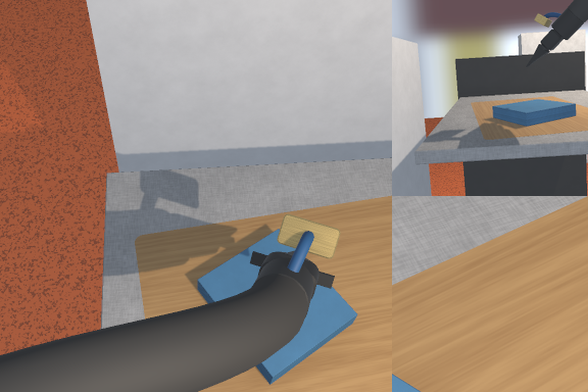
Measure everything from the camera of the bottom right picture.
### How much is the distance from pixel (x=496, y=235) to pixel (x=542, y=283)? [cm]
6.0 centimeters

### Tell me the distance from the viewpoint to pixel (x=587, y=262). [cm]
39.3 centimeters

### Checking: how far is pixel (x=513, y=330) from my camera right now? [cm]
34.4 centimeters

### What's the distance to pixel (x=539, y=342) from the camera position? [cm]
34.0 centimeters

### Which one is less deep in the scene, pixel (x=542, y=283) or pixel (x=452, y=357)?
Pixel (x=452, y=357)

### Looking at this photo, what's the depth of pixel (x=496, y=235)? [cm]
40.2 centimeters

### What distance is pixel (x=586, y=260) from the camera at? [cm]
39.4 centimeters

